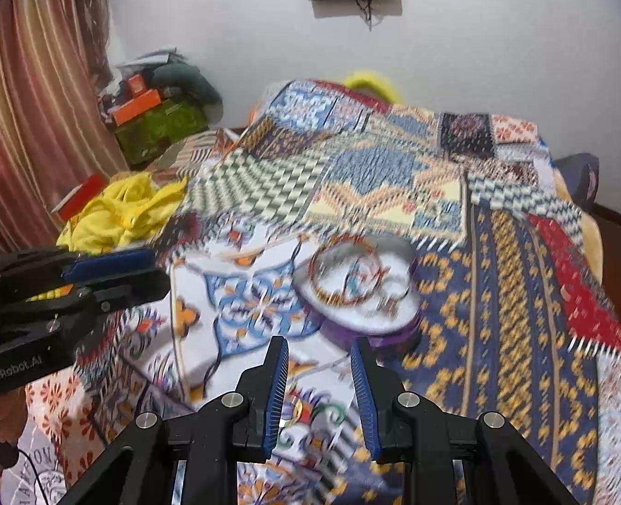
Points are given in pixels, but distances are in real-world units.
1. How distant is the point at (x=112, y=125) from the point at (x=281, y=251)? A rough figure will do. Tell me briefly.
Straight line: 174 cm.
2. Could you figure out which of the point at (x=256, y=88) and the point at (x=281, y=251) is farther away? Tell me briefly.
It's the point at (x=256, y=88).
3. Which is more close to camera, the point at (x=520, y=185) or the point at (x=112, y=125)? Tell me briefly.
the point at (x=520, y=185)
